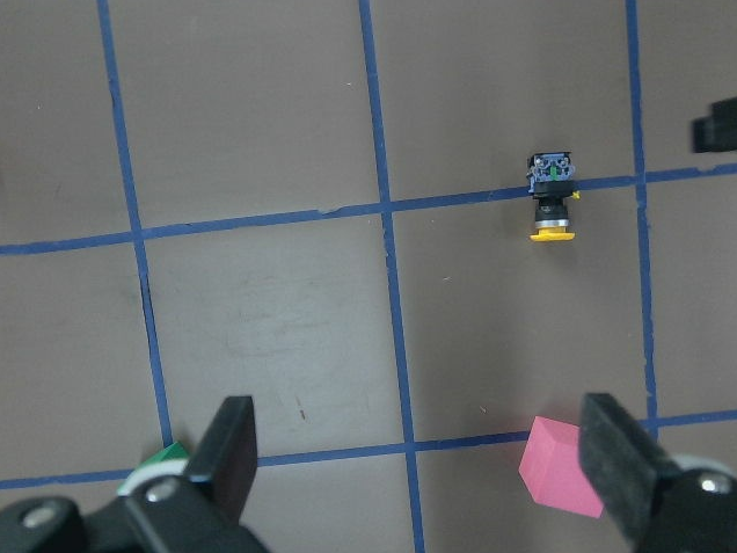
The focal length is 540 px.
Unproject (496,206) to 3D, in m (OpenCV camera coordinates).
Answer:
(0.120, -0.065, 0.505)

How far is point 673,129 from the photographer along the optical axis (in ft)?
1.616

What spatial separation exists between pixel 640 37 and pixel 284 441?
505mm

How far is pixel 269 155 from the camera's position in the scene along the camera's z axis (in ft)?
1.659

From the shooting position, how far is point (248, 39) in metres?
0.494

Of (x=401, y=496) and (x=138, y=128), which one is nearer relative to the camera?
(x=138, y=128)

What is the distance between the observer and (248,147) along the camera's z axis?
50.5 centimetres

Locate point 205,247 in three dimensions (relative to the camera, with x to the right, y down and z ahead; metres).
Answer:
(-0.155, -0.028, 0.518)

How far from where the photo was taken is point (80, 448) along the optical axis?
1.786ft

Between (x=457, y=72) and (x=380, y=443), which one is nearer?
(x=457, y=72)

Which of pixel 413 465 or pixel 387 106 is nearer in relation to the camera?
pixel 387 106

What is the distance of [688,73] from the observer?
487 mm

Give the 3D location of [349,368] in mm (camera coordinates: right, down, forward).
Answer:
(-19, 89, 527)

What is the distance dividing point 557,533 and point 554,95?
42.7 centimetres

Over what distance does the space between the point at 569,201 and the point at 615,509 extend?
42.2 cm

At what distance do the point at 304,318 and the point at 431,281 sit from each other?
0.418 ft

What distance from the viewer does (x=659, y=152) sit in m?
0.495

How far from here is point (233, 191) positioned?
51.1 cm

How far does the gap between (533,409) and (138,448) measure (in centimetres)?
39.2

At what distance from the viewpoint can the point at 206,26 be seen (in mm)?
493

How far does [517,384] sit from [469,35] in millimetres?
329
